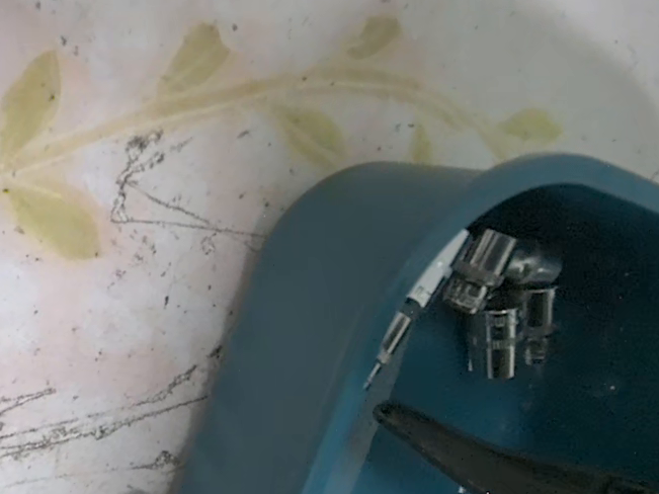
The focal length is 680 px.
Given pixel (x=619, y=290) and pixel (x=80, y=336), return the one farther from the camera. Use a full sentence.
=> In terms of distance to the camera, between pixel (x=619, y=290) and pixel (x=80, y=336) the larger belongs to pixel (x=619, y=290).
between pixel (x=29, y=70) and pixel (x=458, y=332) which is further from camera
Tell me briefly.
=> For pixel (x=29, y=70) versus pixel (x=458, y=332), the deeper object is pixel (x=458, y=332).
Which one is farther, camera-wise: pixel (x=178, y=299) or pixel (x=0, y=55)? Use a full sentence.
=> Looking at pixel (x=178, y=299) and pixel (x=0, y=55), the one further back is pixel (x=178, y=299).
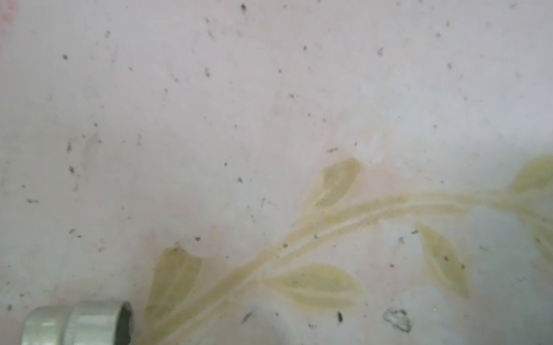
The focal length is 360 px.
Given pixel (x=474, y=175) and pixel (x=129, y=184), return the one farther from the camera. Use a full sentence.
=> In terms of distance to the camera, between pixel (x=474, y=175) and pixel (x=129, y=184) the larger belongs to pixel (x=474, y=175).
